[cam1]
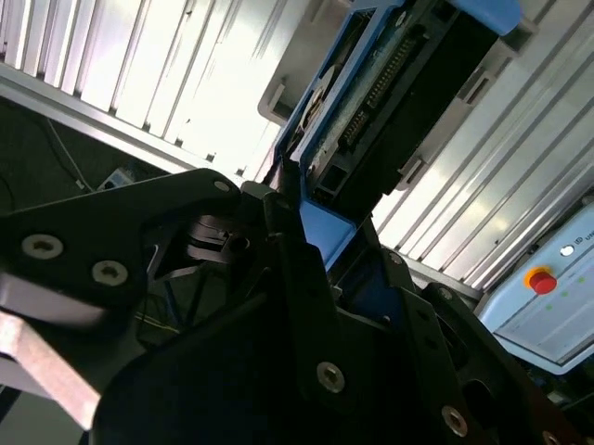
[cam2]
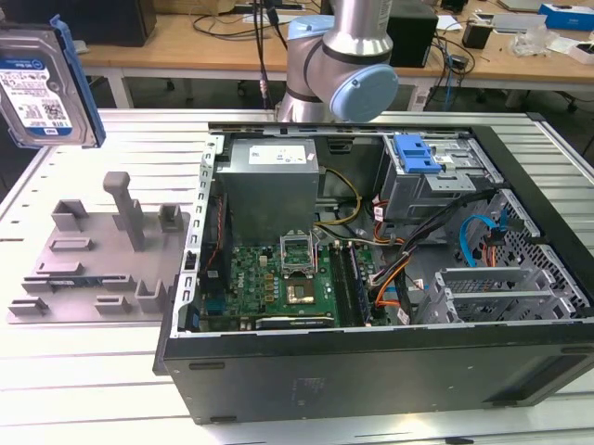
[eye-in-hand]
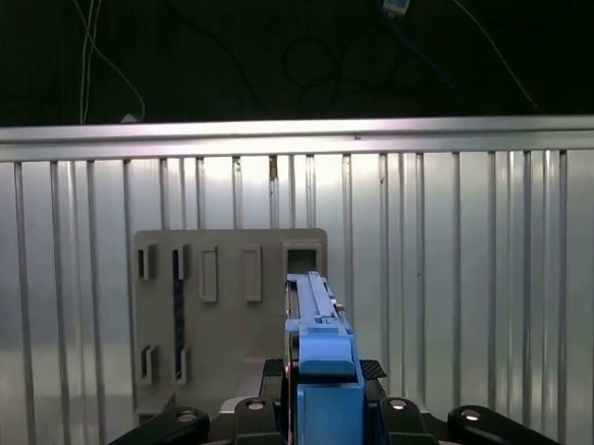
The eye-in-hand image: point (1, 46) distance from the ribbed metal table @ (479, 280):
1.538m.
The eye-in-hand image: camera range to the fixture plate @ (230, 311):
0.435m.
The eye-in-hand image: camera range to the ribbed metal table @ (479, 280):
0.450m.
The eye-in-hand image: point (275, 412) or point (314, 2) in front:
Point (275, 412).
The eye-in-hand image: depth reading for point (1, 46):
1.265m.
